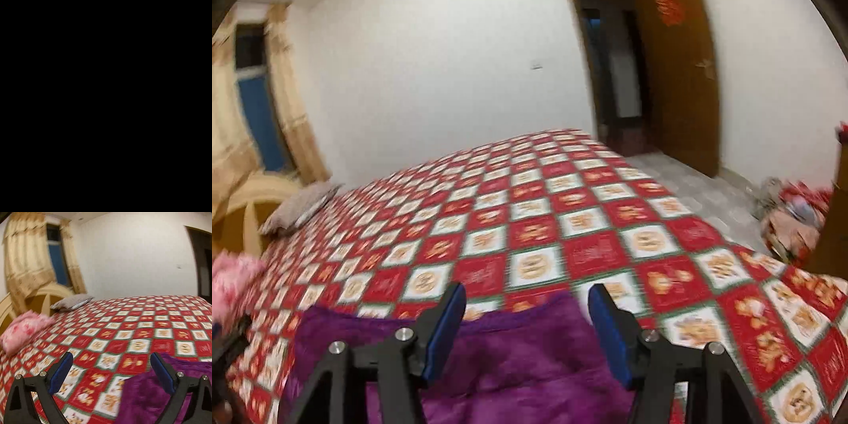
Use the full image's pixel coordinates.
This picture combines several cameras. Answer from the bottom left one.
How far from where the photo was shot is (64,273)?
1.57 m

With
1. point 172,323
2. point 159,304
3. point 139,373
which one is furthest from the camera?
point 159,304

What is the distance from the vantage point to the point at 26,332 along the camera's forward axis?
57.1cm

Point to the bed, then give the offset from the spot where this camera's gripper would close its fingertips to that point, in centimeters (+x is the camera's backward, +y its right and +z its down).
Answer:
(143, 326), offset (-36.6, 18.6, -0.1)

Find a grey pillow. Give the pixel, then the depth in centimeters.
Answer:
(73, 303), 122.9 centimeters

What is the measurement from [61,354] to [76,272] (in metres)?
1.61

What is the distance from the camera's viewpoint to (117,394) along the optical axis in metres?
0.20

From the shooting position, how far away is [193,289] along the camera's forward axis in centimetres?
138.8

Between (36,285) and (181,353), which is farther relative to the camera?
(36,285)

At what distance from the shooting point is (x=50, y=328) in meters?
0.78

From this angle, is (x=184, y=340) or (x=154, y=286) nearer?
(x=184, y=340)

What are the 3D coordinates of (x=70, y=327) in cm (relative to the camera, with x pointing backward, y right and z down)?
(-70.5, -25.8, 6.4)

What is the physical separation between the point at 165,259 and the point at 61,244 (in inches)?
76.88

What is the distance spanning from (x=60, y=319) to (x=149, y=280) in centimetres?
162.2

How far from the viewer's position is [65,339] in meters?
0.55

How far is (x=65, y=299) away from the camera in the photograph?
1.27 meters

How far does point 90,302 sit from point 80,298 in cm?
19.3

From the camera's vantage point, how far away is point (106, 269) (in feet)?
6.05

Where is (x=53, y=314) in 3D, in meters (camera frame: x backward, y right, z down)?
(-1.289, -0.749, -0.057)
